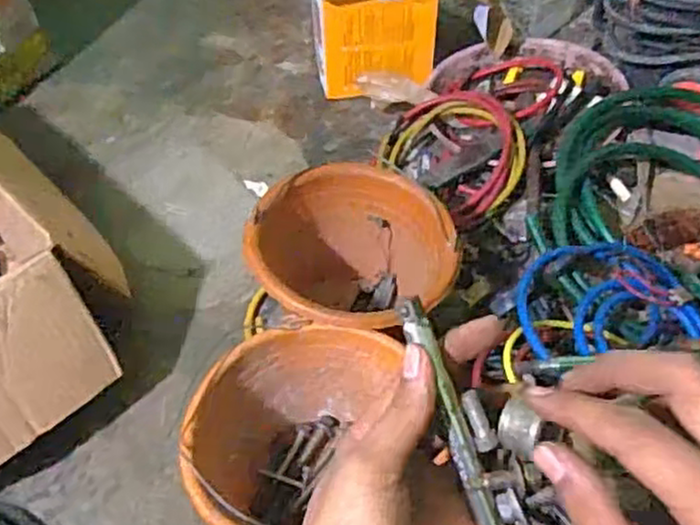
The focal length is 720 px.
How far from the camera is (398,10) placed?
3.772 feet

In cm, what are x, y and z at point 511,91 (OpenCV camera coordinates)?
(27.7, -29.5, 120.6)

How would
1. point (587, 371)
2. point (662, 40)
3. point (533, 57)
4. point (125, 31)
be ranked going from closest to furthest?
point (587, 371) → point (662, 40) → point (533, 57) → point (125, 31)

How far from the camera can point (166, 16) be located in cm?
140.8

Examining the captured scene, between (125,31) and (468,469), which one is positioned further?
(125,31)

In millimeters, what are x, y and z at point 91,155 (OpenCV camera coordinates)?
(-423, -178, 1192)

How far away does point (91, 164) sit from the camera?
3.839 feet

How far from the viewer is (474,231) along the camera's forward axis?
41.40 inches

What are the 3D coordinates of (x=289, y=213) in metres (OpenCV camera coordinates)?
(-0.077, -0.065, 0.934)

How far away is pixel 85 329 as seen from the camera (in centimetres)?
82.8

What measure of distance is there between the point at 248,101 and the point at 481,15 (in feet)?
1.422

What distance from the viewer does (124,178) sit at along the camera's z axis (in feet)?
3.726

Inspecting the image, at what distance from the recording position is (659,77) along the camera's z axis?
3.713 feet

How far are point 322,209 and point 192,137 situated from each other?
14.22 inches

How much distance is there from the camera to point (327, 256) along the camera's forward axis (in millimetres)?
964

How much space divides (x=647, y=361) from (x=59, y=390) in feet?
2.299

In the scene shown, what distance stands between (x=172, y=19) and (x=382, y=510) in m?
1.306

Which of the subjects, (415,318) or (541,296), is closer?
(415,318)

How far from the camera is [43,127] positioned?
47.95 inches

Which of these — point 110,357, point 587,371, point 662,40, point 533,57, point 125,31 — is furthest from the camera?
point 125,31

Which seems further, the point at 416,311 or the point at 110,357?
the point at 110,357

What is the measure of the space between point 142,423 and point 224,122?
547mm

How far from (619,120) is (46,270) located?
0.828m
